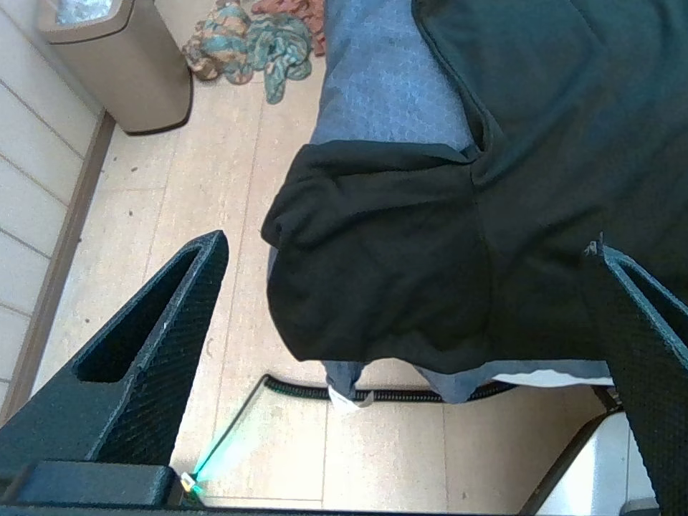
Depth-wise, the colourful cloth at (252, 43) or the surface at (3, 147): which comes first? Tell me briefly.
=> Looks like the surface at (3, 147).
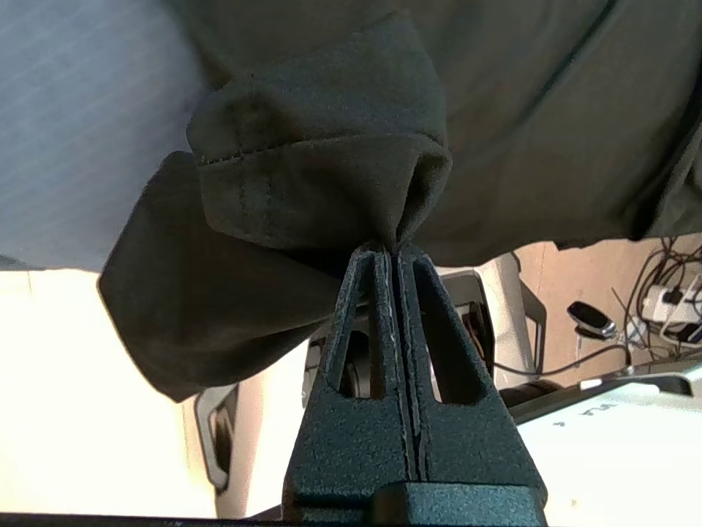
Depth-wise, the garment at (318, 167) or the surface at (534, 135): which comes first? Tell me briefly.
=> Looks like the garment at (318, 167).
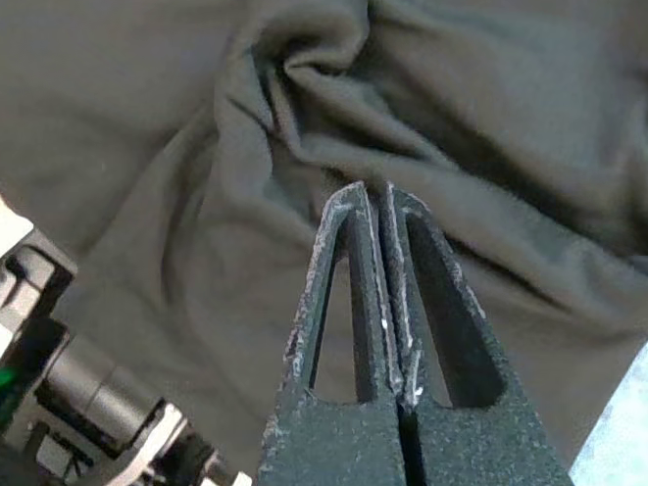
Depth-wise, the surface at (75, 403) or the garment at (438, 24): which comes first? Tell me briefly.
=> Looks like the garment at (438, 24).
